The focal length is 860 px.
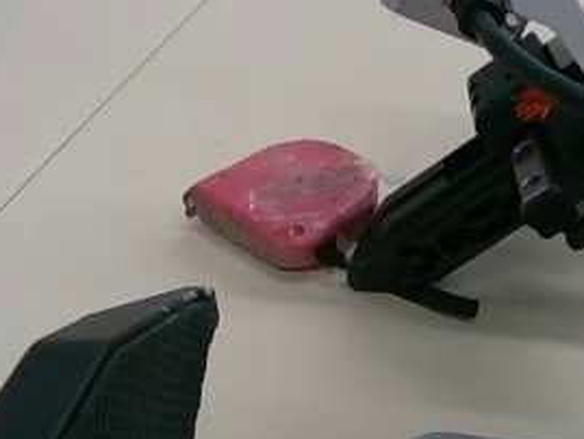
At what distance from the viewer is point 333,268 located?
1.088ft

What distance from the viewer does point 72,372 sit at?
74mm

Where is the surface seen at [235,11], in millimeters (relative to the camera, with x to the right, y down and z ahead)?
(-34, -128, 541)

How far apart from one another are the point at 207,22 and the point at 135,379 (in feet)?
1.55

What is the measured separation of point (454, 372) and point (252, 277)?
9.2 cm

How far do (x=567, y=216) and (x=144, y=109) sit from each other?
10.30 inches

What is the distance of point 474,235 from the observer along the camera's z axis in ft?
0.93

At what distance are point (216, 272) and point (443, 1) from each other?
0.16m

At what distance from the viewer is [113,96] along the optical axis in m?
0.47

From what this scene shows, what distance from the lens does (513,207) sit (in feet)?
0.89

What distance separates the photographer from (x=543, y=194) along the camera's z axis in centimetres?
24.1

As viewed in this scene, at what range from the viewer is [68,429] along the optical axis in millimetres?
68

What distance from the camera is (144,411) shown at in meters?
0.08

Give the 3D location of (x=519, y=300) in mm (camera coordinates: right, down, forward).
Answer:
(83, 30, 304)

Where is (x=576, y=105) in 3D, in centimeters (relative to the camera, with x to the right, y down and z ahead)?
(6.8, -2.8, 19.9)

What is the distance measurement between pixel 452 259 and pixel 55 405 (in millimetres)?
233

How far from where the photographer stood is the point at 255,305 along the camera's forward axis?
1.055 ft
